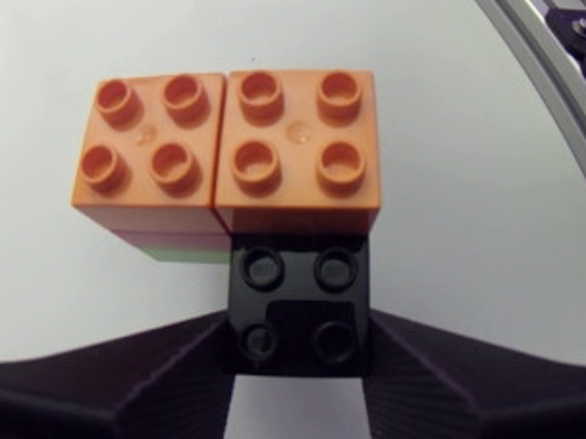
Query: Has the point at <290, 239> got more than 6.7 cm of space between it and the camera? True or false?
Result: True.
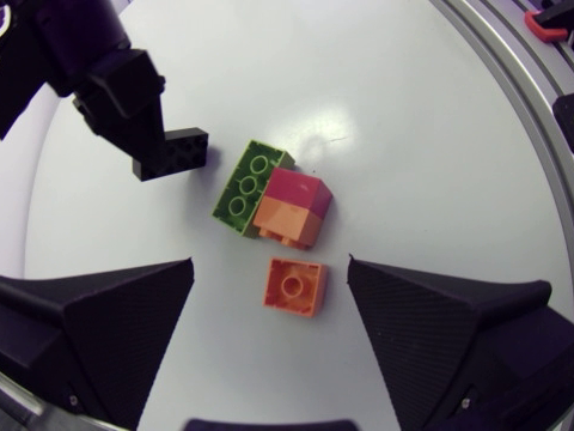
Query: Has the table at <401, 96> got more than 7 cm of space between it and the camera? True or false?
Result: True.
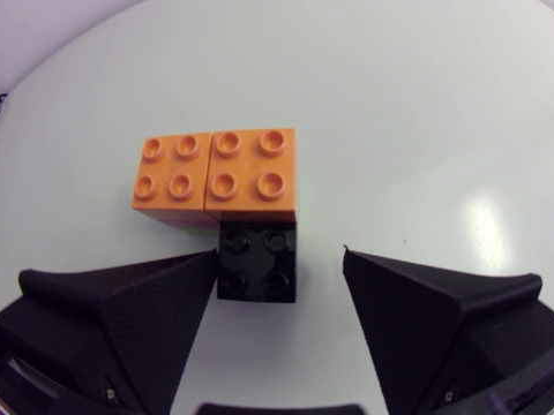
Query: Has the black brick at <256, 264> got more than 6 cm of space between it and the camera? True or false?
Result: True.
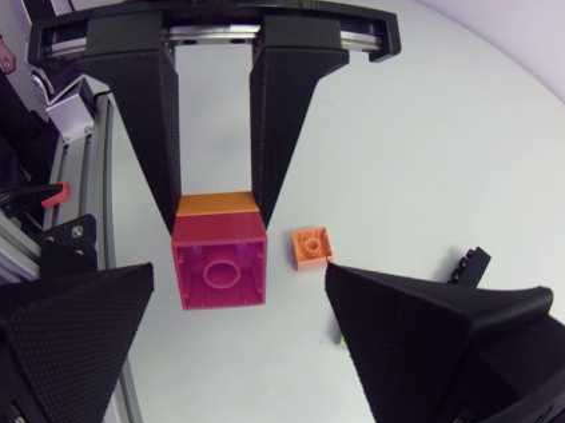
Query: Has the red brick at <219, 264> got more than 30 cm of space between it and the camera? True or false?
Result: False.
